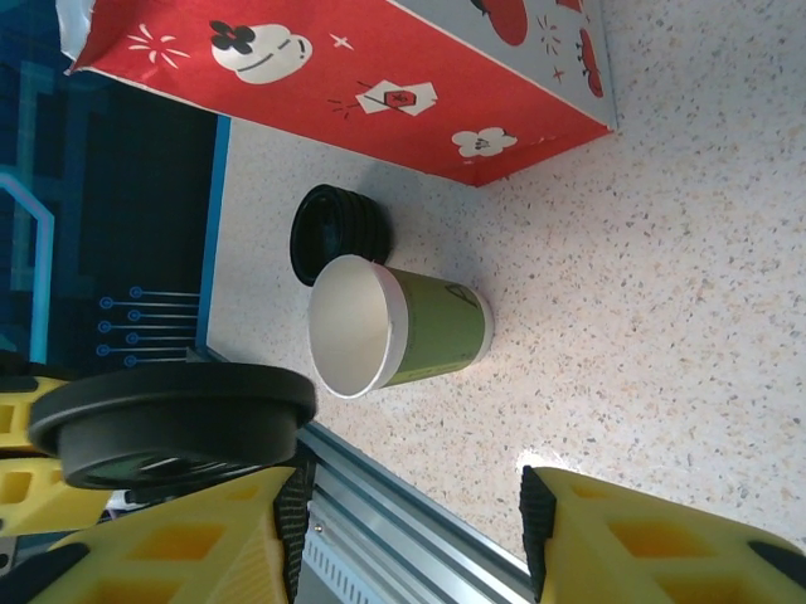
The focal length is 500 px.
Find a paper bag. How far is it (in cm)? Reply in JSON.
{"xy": [378, 88], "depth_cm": 23.3}
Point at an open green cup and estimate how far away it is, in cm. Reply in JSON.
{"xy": [422, 330], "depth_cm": 29.4}
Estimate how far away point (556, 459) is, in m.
0.32
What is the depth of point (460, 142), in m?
0.29
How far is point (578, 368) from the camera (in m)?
0.30
